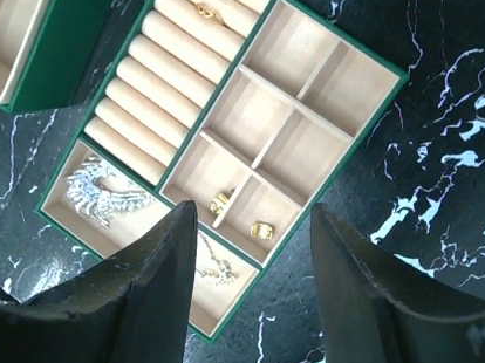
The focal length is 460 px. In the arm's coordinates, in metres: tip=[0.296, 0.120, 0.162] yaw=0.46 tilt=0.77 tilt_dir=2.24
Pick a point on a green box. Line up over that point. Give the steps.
Green box: pixel (280, 117)
Going straight down, the gripper lands at: (301, 154)
Offset right in the image ≈ -0.013 m
Offset up in the image ≈ 0.023 m
Image right, in the arm's axes = (cos(yaw), sin(yaw)) = (cos(0.46), sin(0.46)) = (0.896, 0.444)
Image up, in the arm's axes = (-sin(yaw), cos(yaw)) = (-0.444, 0.896)
Move = offset right × image right + offset up × image up = -0.013 × (0.896, 0.444) + 0.023 × (-0.444, 0.896) = (-0.022, 0.015) m
New position = tip + move = (0.296, 0.120) + (-0.022, 0.015) = (0.274, 0.135) m
Length of the move = √((-0.022)² + 0.015²) = 0.027 m
Lined up before the move (within 0.02 m)? 0.027 ≥ 0.02, so no
